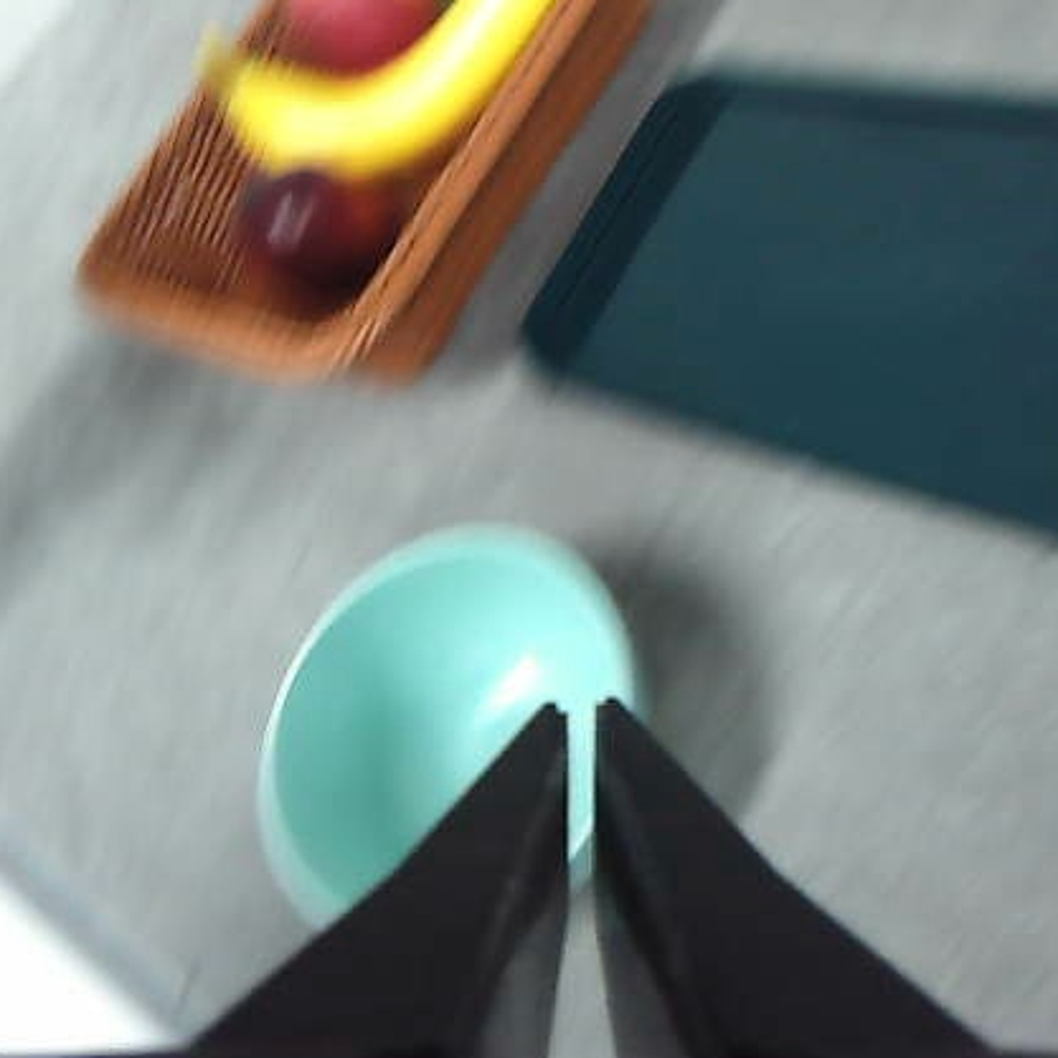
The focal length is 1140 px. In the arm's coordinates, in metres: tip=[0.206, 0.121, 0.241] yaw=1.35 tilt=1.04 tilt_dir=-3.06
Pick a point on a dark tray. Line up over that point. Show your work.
Dark tray: at (962, 303)
Going straight down, the gripper lands at: (966, 1030)
Error right in the image ≈ 0.041 m
Error up in the image ≈ 0.215 m
Image right, in the arm's axes = (cos(yaw), sin(yaw)) = (cos(1.35), sin(1.35)) = (0.219, 0.976)
Image up, in the arm's axes = (-sin(yaw), cos(yaw)) = (-0.976, 0.219)
Move = error right * image right + error up * image up = 0.041 * (0.219, 0.976) + 0.215 * (-0.976, 0.219) = (-0.201, 0.087) m
Target = tip + move = (0.206, 0.121) + (-0.201, 0.087) = (0.005, 0.208) m
Distance to move = sqrt((-0.201)^2 + 0.087^2) = 0.219 m
Lined up before the move (within 0.02 m)? 0.219 >= 0.02, so no
